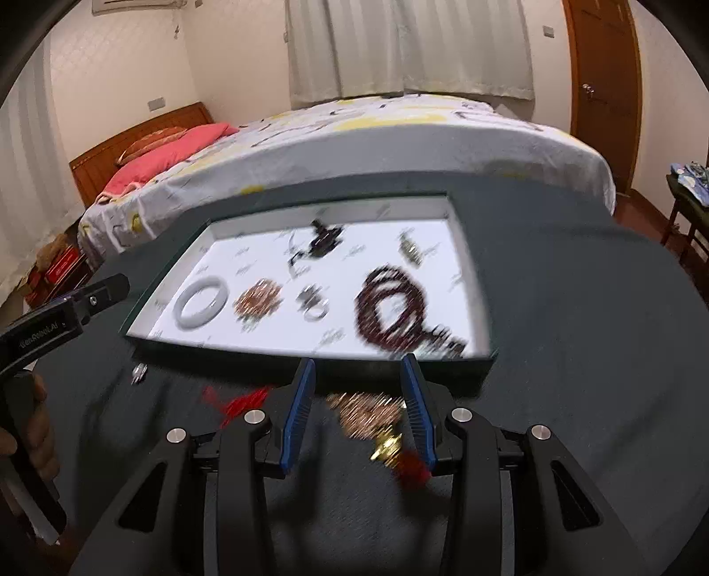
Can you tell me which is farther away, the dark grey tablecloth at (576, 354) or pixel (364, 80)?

Pixel (364, 80).

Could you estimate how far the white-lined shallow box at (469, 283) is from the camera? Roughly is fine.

~20 cm.

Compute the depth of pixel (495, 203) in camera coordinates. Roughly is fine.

~33 cm.

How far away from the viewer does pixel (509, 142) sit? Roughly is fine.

~40 cm.

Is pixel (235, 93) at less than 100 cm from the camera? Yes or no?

No.

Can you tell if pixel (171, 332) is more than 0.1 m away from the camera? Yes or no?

Yes.

